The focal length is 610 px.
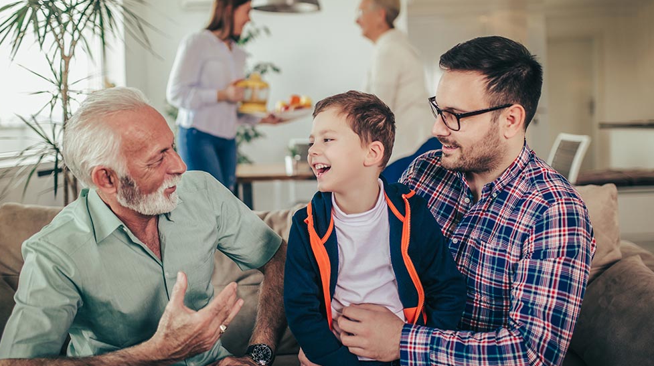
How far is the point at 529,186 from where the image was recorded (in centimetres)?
141

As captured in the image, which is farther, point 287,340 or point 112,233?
point 287,340

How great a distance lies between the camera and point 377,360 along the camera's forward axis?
1355 millimetres

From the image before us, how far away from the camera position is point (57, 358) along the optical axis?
1243 mm

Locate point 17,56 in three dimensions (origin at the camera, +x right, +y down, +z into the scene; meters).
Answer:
(-1.99, -0.81, 3.90)

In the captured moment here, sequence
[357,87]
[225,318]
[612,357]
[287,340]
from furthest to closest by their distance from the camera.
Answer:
[357,87] → [287,340] → [612,357] → [225,318]

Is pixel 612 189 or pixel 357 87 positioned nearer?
pixel 612 189

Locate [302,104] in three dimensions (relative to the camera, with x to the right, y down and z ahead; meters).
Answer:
(-0.15, -0.49, 3.81)

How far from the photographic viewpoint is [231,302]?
4.04ft

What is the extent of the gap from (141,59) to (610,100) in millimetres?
5998

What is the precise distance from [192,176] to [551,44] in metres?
7.63

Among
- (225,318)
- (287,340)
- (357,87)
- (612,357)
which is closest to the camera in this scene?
(225,318)

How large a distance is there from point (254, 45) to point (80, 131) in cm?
583

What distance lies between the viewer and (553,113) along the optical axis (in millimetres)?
8334

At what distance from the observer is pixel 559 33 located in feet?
26.4

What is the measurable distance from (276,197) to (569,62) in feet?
14.5

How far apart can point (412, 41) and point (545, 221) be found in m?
6.38

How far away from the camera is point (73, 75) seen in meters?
5.15

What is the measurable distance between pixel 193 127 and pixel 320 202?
229 centimetres

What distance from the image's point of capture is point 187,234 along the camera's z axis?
4.78 ft

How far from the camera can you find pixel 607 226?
2.00 metres

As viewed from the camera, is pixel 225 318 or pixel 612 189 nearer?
pixel 225 318

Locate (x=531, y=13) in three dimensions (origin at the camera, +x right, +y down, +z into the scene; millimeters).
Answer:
(2527, -2089, 7440)
